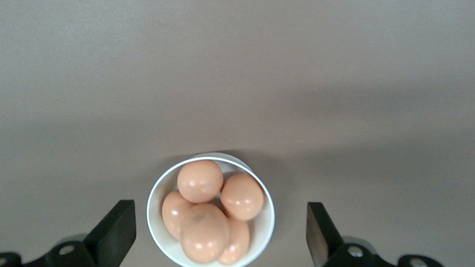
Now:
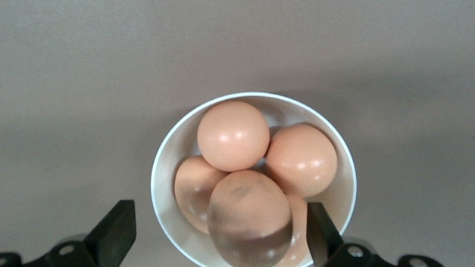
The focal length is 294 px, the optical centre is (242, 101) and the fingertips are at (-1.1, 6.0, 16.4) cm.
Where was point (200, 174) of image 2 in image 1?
[178, 203]
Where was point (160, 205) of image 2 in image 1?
[152, 221]
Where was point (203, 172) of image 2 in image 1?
[180, 202]
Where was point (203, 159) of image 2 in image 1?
[180, 194]
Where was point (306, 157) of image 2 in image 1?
[241, 198]
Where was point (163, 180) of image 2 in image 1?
[154, 205]
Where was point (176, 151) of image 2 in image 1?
[164, 187]
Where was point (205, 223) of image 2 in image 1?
[179, 234]
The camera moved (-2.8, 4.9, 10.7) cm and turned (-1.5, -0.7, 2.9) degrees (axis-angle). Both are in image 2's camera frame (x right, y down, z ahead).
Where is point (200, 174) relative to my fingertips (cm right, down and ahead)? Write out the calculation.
Same point in image 1: (178, 203)
Lens distortion: small
Corrected for the turn = (178, 203) rotated by (1.5, 0.7, -2.9) degrees = (187, 197)
Parallax in y = 197 − 174 = 23 px
Pixels from centre = 197 − 101 = 96 px
Depth = (focal length × move down − pixels from centre × move ahead) ÷ parallax = (294 × 4.9 − 96 × 10.7) ÷ 23 = (1440.6 − 1027.2) ÷ 23 = 413.4 ÷ 23 = 18.0 cm
Right of the camera = (x − centre x) × depth ÷ focal length = (200 − 242) × 18.0 ÷ 294 = -2.6 cm
Down from the camera = (y − centre y) × depth ÷ focal length = (174 − 101) × 18.0 ÷ 294 = 4.5 cm
From the fingertips = (right, down, depth) − fingertips = (-2.6, 4.5, 18.0) − (-1.1, 6.0, 16.4) = (-1.5, -1.5, 1.6) cm
Is that point where the fingertips would close? no
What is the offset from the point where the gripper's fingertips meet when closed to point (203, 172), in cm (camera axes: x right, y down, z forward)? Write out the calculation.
Same point in image 1: (180, 202)
Lens distortion: small
Corrected for the turn = (180, 202) rotated by (1.5, 0.7, -2.9) degrees = (189, 196)
Parallax in y = 196 − 172 = 24 px
Pixels from centre = 196 − 101 = 95 px
Depth = (focal length × move down − pixels from centre × move ahead) ÷ parallax = (294 × 4.9 − 95 × 10.7) ÷ 24 = (1440.6 − 1016.5) ÷ 24 = 424.1 ÷ 24 = 17.7 cm
Right of the camera = (x − centre x) × depth ÷ focal length = (203 − 242) × 17.7 ÷ 294 = -2.3 cm
Down from the camera = (y − centre y) × depth ÷ focal length = (172 − 101) × 17.7 ÷ 294 = 4.3 cm
From the fingertips = (right, down, depth) − fingertips = (-2.3, 4.3, 17.7) − (-1.1, 6.0, 16.4) = (-1.2, -1.7, 1.3) cm
Is that point where the fingertips would close? maybe
